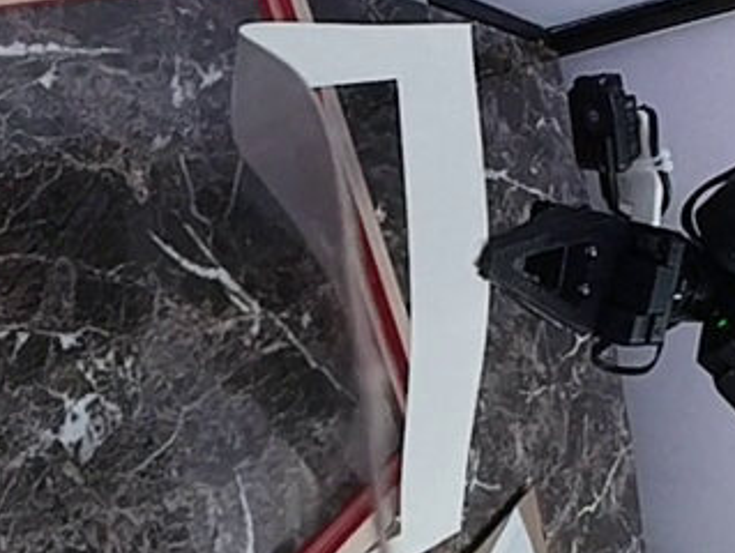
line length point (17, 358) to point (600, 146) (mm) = 320
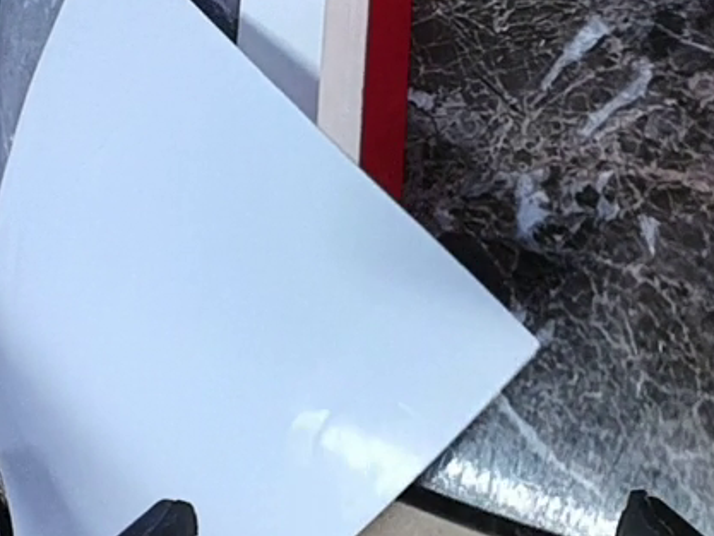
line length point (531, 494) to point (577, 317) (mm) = 52
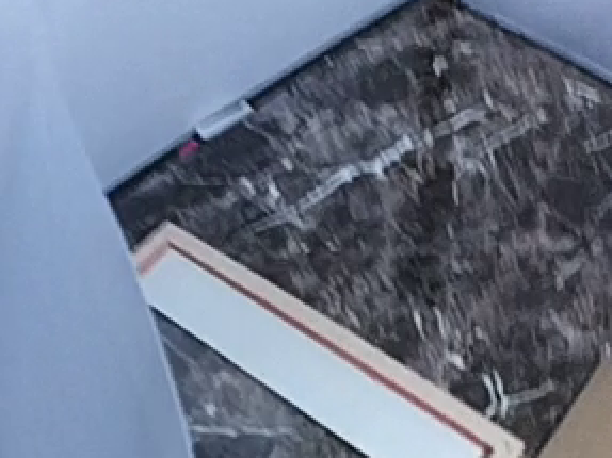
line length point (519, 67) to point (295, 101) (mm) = 248
